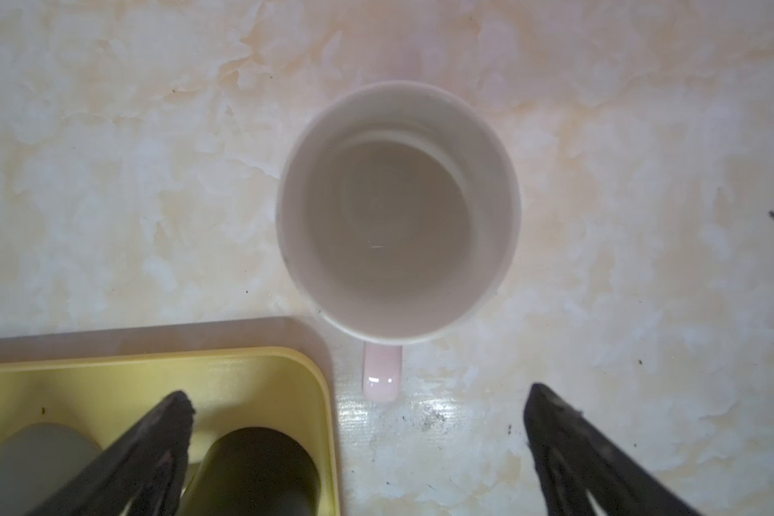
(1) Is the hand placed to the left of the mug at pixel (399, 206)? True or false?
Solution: true
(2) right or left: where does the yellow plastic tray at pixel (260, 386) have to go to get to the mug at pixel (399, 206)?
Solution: right
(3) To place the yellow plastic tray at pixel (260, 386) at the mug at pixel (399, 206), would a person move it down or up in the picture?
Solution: up
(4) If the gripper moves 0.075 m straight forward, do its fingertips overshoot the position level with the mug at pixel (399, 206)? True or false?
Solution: false
